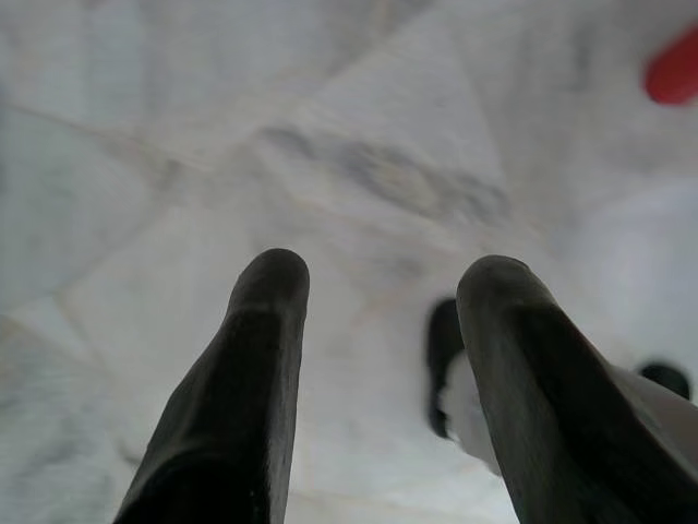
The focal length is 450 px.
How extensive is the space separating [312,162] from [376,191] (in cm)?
10.6

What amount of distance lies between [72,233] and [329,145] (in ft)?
1.723

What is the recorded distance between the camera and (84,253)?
31.71 inches

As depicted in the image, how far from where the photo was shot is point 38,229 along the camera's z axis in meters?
0.838

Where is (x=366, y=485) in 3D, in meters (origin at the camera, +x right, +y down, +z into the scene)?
(0.021, 0.324, 0.647)

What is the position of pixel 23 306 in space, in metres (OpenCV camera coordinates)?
(-0.612, 0.078, 0.819)

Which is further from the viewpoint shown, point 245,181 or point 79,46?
point 79,46

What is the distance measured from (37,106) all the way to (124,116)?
203mm

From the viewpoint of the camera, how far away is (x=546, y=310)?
0.076 m

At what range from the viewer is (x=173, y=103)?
766 mm

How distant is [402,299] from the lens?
0.649 meters

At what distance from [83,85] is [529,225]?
0.853 m

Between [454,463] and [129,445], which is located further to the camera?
[129,445]

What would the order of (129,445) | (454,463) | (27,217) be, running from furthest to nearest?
(27,217) > (129,445) > (454,463)

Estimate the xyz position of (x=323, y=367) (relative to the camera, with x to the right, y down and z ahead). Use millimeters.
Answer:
(-43, 152, 652)

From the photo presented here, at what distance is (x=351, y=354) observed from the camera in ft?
2.133

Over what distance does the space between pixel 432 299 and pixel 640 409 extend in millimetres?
591

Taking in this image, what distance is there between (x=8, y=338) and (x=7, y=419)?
142 mm

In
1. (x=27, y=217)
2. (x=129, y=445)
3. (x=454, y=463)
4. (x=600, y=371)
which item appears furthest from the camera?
(x=27, y=217)

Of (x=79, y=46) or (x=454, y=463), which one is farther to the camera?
(x=79, y=46)

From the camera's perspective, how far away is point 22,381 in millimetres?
785

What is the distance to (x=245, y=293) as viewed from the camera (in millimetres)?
83

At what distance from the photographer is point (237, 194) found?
0.673 m
